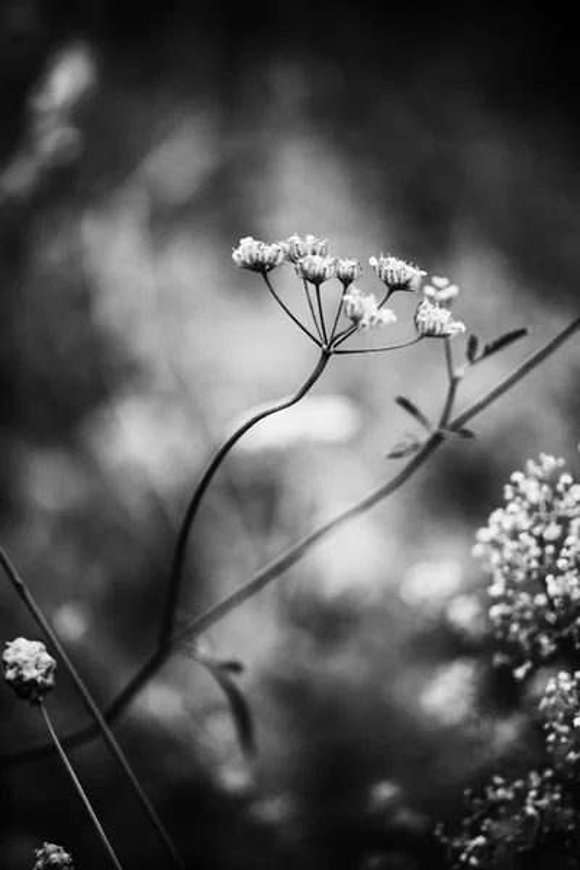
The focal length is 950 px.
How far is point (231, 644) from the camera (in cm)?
23.0
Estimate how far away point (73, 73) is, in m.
0.221
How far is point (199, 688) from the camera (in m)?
0.224
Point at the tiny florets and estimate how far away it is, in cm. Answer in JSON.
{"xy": [396, 273], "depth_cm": 12.9}
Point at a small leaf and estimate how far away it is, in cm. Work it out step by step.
Position in the image: (232, 699)
Opposite edges: (206, 653), (255, 754)
Size in the image = sqrt((255 - 206)**2 + (754 - 653)**2) = 112 px
Real size ~ 2.0 cm
Distance = focal length * real size / size in the image = 950 * 2.0 / 112 = 17.0 cm
